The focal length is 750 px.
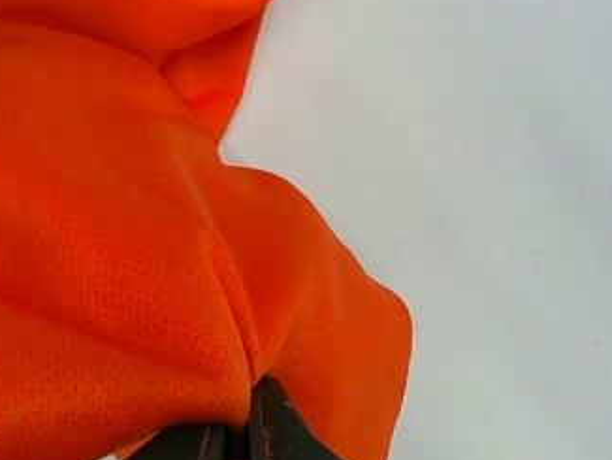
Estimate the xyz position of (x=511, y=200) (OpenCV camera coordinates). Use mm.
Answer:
(104, -14, 392)

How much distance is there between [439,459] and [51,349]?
0.287 m

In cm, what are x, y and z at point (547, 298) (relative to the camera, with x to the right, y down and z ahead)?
(12.5, 3.7, 39.9)

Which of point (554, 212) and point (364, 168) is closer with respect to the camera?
point (364, 168)

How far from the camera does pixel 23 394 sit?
4.38 inches

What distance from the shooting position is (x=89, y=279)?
122mm

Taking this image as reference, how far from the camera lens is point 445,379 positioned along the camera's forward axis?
0.370 m

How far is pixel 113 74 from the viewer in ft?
0.721

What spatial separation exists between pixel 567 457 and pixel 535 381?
0.154 ft

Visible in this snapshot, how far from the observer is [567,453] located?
401mm

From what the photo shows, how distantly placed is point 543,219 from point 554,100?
63 millimetres

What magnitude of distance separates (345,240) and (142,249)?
0.231m

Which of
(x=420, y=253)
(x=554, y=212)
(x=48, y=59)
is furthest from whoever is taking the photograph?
(x=554, y=212)

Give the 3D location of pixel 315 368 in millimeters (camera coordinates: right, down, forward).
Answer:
(2, 29, 157)

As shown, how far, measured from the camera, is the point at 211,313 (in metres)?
0.119

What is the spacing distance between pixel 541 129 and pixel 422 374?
143 mm

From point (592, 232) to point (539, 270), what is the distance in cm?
4.1

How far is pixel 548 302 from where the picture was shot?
399 millimetres

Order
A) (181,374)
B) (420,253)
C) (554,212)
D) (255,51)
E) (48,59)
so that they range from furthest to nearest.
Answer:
1. (554,212)
2. (420,253)
3. (255,51)
4. (48,59)
5. (181,374)

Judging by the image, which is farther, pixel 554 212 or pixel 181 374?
pixel 554 212

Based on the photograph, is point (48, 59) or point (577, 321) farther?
point (577, 321)

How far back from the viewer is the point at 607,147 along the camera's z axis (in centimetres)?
42.1

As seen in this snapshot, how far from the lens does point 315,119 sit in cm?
34.7
